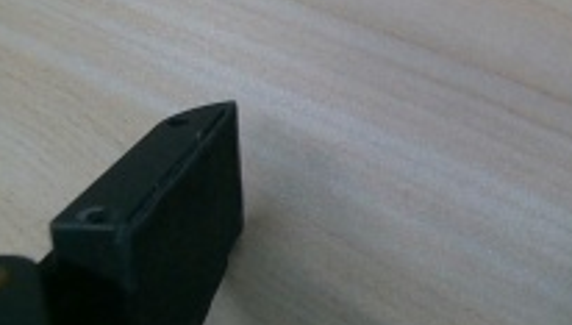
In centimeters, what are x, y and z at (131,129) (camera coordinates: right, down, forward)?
(-2.8, -0.7, 12.2)

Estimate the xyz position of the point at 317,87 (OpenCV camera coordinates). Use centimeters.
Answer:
(0.6, -1.5, 11.9)

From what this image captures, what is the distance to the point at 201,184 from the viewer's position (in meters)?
0.08

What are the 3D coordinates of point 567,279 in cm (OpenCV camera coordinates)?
(4.7, 2.0, 9.6)

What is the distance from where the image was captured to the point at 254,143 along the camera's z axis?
4.57 inches

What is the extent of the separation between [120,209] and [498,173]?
0.221ft

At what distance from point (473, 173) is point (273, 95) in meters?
0.04

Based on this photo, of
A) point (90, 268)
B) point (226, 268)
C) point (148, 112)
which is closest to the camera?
point (90, 268)

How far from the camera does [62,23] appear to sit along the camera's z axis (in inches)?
5.30

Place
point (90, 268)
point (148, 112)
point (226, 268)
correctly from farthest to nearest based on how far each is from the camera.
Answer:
point (148, 112) > point (226, 268) > point (90, 268)

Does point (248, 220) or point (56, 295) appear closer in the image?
point (56, 295)

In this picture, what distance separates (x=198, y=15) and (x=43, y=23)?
0.03 metres

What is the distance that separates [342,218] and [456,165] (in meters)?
0.02

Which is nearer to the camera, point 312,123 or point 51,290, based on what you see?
point 51,290

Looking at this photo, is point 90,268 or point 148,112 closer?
point 90,268

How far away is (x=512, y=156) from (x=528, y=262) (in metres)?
0.02

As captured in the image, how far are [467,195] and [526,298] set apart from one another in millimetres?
20

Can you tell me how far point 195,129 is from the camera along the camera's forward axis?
83mm

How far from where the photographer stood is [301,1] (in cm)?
12.7

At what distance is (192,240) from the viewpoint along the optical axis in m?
0.08

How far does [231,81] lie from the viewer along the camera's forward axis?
4.81 inches

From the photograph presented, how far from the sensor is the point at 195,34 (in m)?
0.13

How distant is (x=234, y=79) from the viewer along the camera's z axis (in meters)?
0.12
